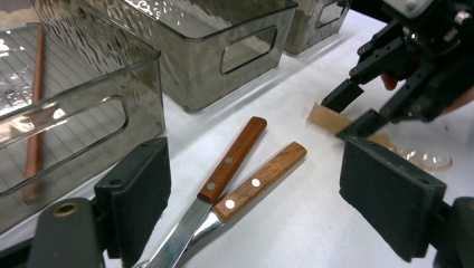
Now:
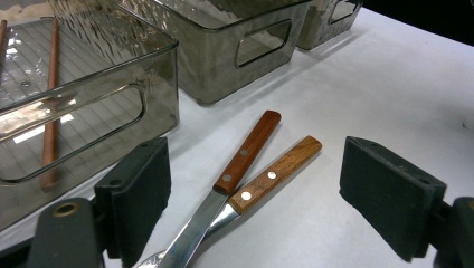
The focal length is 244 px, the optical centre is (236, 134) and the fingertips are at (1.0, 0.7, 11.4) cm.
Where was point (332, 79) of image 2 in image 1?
[319, 84]
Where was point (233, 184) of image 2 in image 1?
[217, 193]
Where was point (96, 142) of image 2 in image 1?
[81, 152]
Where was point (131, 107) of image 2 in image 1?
[117, 115]
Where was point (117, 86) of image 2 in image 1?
[102, 97]
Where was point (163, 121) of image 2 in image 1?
[149, 129]
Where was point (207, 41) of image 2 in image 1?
[190, 51]
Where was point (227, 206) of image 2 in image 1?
[211, 214]
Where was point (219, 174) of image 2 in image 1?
[203, 182]
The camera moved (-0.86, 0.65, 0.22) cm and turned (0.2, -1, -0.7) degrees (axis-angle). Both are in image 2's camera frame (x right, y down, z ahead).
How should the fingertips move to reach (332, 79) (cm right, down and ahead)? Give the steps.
Match in image 1: (319, 84)
Lens distortion: small
With the camera's turn undone = (319, 84) rotated by (-0.2, 1, 0.7) degrees = (324, 86)
Parallax in x = 324 - 332 = -8 px, too small to triangulate
Depth ~ 29.6 cm
Right of the camera = (x - centre x) * depth / focal length = (332 - 236) * 29.6 / 244 = 11.6 cm
Down from the camera = (y - centre y) * depth / focal length = (79 - 134) * 29.6 / 244 = -6.7 cm
From the fingertips = (right, down, depth) - fingertips = (11.6, -6.7, 29.6) - (1.0, 0.7, 11.4) = (10.6, -7.4, 18.2) cm
Between the fingers? no
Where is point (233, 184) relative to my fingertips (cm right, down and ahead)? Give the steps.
Match in image 1: (217, 193)
Lens distortion: small
With the camera's turn undone = (217, 193) rotated by (-0.2, 1, 0.7) degrees = (221, 194)
Parallax in x = 221 - 233 = -12 px
Pixels from centre = 221 - 236 = -15 px
Depth = (focal length * move right - pixels from centre * move ahead) / parallax = (244 * (-0.86) - (-15) * 0.22) / (-12) = (-209.84 - (-3.3)) / (-12) = -206.54 / (-12) = 17.2 cm
Right of the camera = (x - centre x) * depth / focal length = (233 - 236) * 17.2 / 244 = -0.2 cm
Down from the camera = (y - centre y) * depth / focal length = (184 - 134) * 17.2 / 244 = 3.5 cm
From the fingertips = (right, down, depth) - fingertips = (-0.2, 3.5, 17.2) - (1.0, 0.7, 11.4) = (-1.2, 2.8, 5.8) cm
Between the fingers? no
